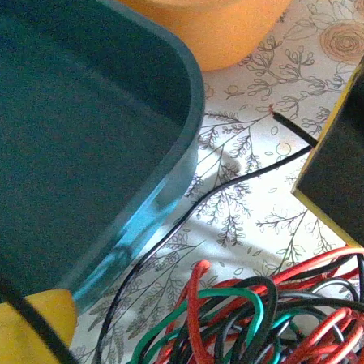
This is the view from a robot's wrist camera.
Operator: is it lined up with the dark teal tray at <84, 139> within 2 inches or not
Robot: Nope
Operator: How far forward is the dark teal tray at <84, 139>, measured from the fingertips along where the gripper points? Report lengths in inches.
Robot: Approx. 4.8 inches
